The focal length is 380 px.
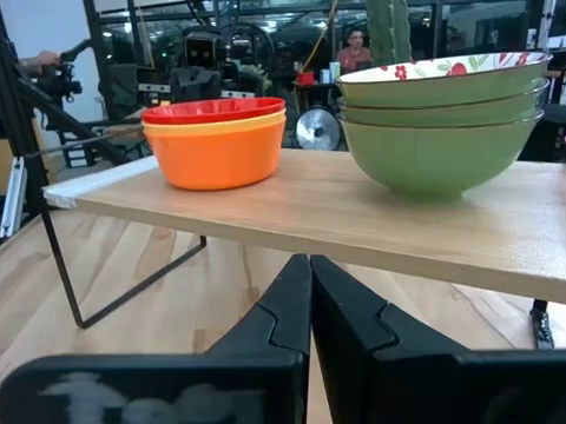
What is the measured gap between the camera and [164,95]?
1.800 feet

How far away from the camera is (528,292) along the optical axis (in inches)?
6.44

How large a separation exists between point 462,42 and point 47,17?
414.3 centimetres

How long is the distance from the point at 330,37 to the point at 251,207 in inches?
167.61

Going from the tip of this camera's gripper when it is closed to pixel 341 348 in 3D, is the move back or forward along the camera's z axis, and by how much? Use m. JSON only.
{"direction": "back", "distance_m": 0.036}

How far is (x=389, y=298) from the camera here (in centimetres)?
39.9

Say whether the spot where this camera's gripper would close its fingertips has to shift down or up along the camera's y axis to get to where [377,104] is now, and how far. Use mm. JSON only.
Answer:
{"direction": "up", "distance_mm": 75}

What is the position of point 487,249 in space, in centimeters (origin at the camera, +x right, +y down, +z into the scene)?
(9.9, 1.8, 18.5)

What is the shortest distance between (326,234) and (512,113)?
11.1 centimetres

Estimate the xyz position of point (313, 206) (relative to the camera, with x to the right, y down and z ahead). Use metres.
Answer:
(0.019, -0.003, 0.251)

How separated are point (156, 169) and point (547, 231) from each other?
12.60 inches

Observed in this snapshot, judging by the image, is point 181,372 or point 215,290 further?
point 215,290

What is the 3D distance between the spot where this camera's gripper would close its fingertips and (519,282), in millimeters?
108

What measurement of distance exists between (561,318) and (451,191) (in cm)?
22.5

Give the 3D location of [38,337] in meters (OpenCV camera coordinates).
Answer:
(-0.241, 0.124, 0.373)

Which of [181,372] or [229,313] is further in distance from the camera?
[229,313]

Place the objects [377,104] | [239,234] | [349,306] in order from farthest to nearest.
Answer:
[239,234] → [377,104] → [349,306]

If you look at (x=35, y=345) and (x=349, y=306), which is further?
(x=35, y=345)

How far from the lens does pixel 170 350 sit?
0.347 meters

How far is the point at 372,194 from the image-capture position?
0.264 metres

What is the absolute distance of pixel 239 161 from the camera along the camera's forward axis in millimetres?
285

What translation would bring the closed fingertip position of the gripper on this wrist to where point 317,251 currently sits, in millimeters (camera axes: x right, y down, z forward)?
(9, 3, 101)

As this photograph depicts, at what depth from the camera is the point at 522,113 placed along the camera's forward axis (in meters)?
0.192

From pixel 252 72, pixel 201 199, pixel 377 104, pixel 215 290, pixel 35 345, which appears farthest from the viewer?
pixel 252 72

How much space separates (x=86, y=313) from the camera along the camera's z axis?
1.332 feet

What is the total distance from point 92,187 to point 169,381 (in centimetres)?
33.3

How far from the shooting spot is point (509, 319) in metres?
0.353
